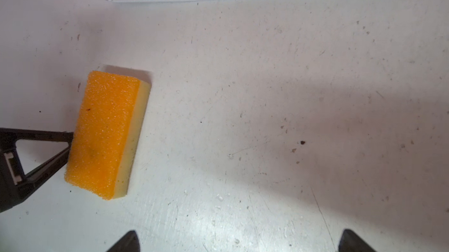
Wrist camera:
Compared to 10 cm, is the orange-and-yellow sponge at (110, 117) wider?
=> No.
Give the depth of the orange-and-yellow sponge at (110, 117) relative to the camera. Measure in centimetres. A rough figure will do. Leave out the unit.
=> 22
